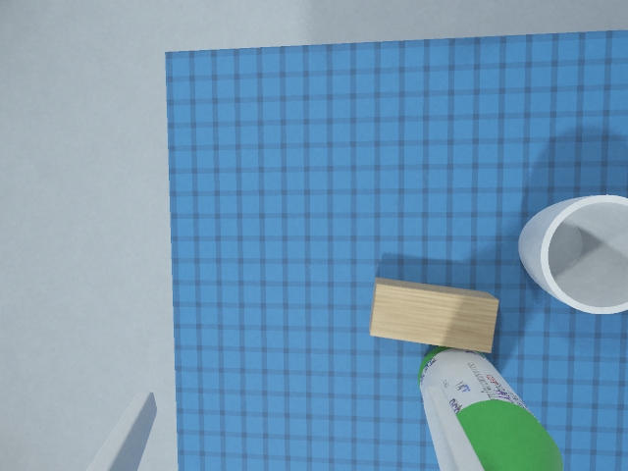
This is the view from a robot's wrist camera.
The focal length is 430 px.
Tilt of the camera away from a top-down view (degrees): 7
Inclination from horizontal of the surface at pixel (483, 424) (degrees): 62
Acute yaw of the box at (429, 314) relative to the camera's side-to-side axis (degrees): 7
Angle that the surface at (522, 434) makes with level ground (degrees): 62
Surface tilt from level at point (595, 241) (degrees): 74
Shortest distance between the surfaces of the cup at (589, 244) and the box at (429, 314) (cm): 3.2
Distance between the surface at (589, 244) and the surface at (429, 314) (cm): 15.4
